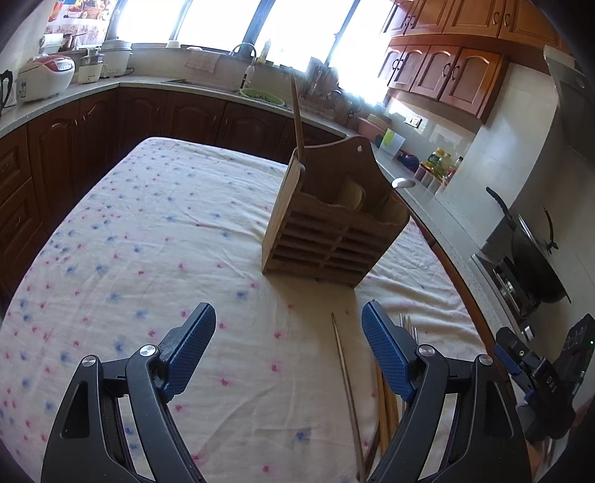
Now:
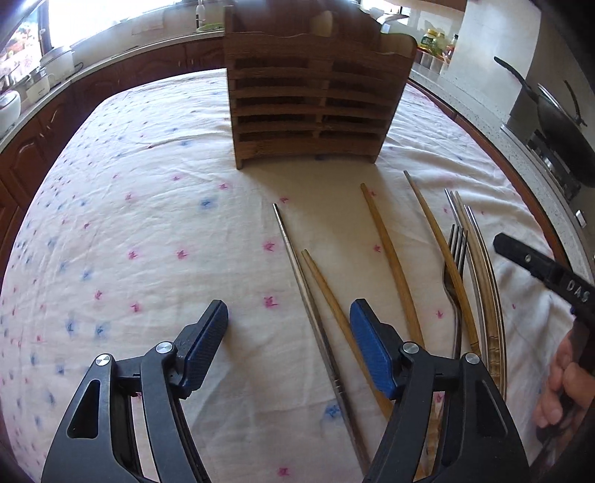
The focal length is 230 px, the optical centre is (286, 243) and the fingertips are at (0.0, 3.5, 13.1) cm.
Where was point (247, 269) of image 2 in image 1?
[263, 346]
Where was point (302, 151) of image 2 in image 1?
[309, 273]
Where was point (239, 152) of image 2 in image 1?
[268, 264]
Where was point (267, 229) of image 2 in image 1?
[277, 323]
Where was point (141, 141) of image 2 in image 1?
[189, 214]
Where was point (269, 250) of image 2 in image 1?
[277, 338]
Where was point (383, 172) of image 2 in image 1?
[357, 297]
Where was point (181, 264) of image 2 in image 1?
[221, 332]
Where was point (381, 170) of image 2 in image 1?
[356, 295]
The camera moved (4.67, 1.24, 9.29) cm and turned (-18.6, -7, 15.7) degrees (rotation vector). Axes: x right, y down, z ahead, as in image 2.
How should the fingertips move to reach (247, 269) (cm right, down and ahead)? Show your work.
In image 1: (263, 346)
Lens distortion: small
Corrected for the turn = (263, 346) rotated by (18.6, 7, -15.7) degrees = (308, 265)
Shift in x = 308 - 247 = 61 px
Pixels from centre = 308 - 286 = 22 px
Depth = (focal length × move right - pixels from centre × move ahead) / shift = (230 × 4.67 - 22 × 9.29) / 61 = (1074.1 - 204.38) / 61 = 869.72 / 61 = 14.3 cm
Right of the camera = (x - centre x) × depth / focal length = (247 - 286) × 14.3 / 230 = -2.4 cm
Down from the camera = (y - centre y) × depth / focal length = (269 - 243) × 14.3 / 230 = 1.6 cm
Offset = (right, down, depth) - fingertips = (-2.4, 1.6, 14.3) - (0.0, 3.5, 13.1) = (-2.4, -1.9, 1.2) cm
Is that point where the fingertips would close? no
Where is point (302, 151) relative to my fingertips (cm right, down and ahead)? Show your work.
In image 1: (309, 273)
Lens distortion: too large to triangulate
Depth by eye ≈ 19.1 cm
Right of the camera ≈ 1.5 cm
Down from the camera ≈ -8.2 cm
Offset = (right, down, depth) - fingertips = (1.5, -8.2, 19.1) - (0.0, 3.5, 13.1) = (1.5, -11.7, 6.0) cm
Is that point where the fingertips would close? no
